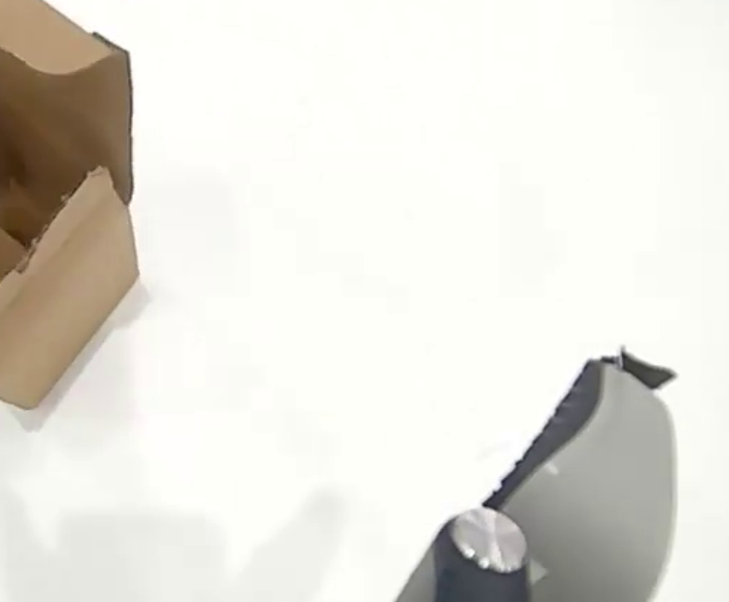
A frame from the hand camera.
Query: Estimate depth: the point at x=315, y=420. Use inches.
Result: 11.7 inches
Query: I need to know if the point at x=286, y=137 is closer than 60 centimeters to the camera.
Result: Yes
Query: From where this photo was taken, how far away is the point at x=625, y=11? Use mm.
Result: 380 millimeters
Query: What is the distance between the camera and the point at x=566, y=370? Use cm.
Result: 33.2 centimeters
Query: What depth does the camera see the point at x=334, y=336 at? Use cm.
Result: 30.8 centimeters
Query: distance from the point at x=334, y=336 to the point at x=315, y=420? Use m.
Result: 0.038 meters
